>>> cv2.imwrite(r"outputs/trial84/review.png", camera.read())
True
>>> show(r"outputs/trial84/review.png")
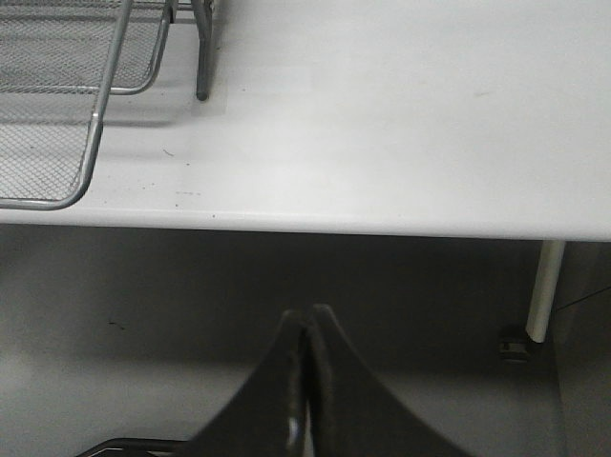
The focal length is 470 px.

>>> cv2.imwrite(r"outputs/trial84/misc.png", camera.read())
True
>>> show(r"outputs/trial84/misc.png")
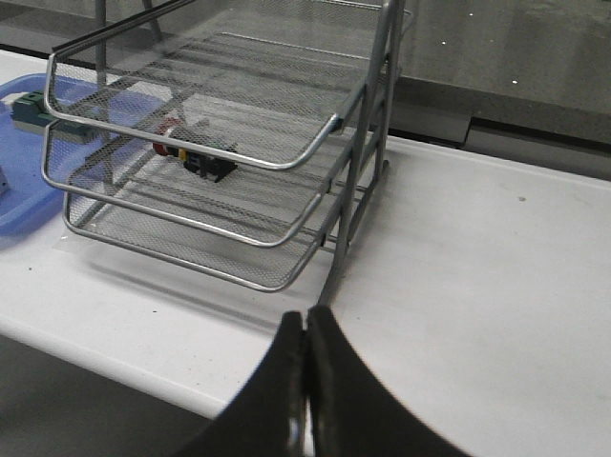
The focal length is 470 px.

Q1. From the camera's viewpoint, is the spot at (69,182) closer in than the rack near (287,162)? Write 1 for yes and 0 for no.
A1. 0

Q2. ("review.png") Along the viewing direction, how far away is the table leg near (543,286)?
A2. around 0.876 m

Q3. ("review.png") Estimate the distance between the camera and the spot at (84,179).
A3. around 0.276 m

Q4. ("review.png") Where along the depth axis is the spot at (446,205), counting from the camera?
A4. around 0.373 m

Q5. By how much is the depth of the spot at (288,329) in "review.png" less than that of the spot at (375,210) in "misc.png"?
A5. 0.466 m

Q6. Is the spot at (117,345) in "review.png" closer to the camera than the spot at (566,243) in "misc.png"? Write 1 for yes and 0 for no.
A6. 0

